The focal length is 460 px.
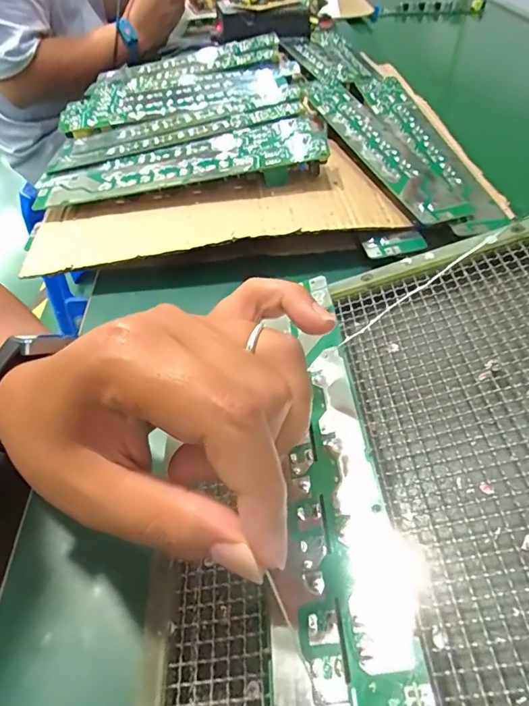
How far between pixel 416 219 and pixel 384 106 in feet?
0.561

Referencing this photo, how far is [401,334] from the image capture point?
242 millimetres

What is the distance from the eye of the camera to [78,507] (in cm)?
15.3

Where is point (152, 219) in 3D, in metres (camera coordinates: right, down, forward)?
(-0.102, -0.123, 0.420)

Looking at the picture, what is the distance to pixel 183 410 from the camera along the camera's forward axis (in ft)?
0.423

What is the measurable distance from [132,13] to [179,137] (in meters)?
0.554

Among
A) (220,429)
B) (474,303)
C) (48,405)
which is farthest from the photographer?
(474,303)

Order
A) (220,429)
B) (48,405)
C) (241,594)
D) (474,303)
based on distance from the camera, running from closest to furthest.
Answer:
(220,429) → (48,405) → (241,594) → (474,303)

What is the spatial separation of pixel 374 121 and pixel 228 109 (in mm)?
164

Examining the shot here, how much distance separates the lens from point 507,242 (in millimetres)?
251

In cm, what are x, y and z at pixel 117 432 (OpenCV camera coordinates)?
(-4.8, 2.6, 15.0)

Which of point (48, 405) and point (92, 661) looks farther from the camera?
point (92, 661)

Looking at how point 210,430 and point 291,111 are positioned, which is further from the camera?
point 291,111

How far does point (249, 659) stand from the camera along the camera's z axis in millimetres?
168

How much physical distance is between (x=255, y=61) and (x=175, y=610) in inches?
25.38

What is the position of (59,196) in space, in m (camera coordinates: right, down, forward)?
(-0.190, -0.146, 0.425)

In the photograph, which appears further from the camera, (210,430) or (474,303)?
(474,303)

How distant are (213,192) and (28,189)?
89.3 cm

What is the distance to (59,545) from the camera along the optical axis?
23.7 cm

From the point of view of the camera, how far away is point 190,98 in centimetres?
54.0

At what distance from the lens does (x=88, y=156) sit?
48.9cm

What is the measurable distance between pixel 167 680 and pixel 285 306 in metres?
0.149

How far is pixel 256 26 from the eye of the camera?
671mm
